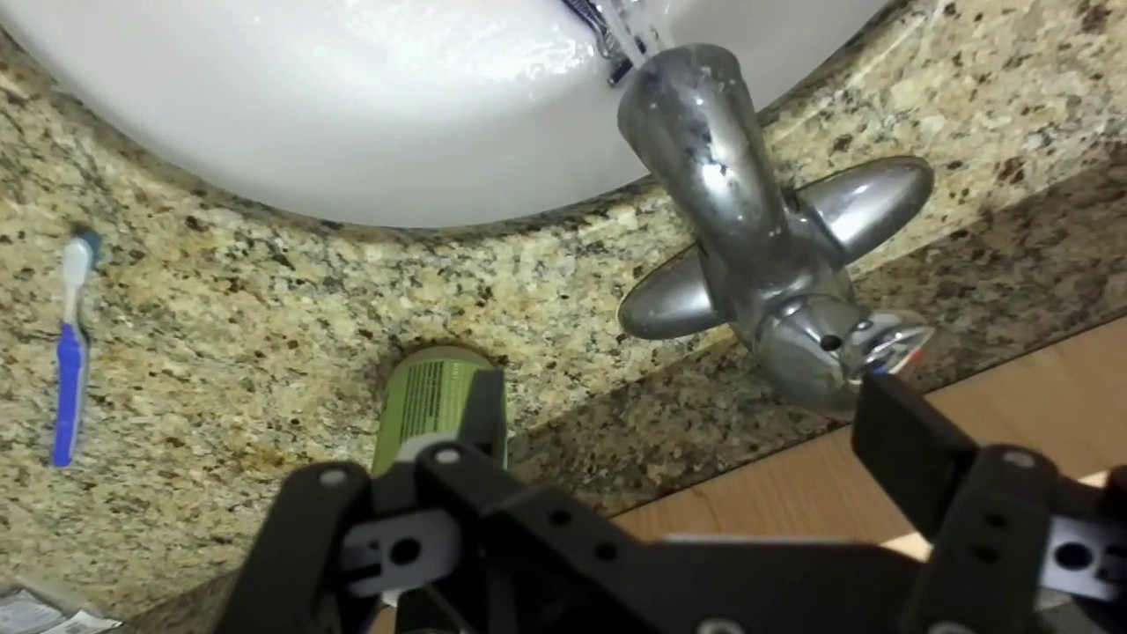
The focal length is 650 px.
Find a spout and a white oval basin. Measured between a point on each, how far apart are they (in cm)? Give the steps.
Spout: pixel (687, 111), depth: about 19.9 cm
White oval basin: pixel (393, 113), depth: about 37.4 cm
Difference in the image plane: about 14.8 cm
Depth difference = 37.4 - 19.9 = 17.5 cm
Total distance = sqrt(difference in the image plane^2 + depth difference^2) = sqrt(14.8^2 + 17.5^2) = 22.9 cm
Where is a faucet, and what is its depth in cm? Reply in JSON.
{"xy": [757, 280], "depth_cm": 25.7}
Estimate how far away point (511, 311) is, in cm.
34.1
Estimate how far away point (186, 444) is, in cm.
39.3
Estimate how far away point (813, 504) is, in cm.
28.0
